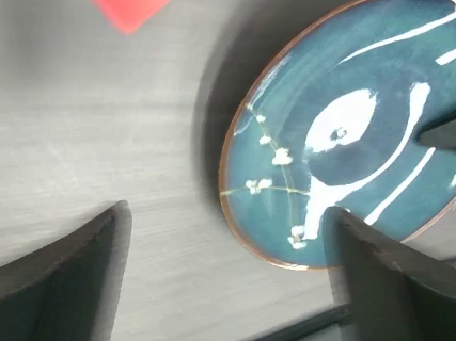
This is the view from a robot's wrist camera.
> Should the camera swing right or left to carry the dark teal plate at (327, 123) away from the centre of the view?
Left.
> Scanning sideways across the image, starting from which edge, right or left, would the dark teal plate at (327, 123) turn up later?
Left.
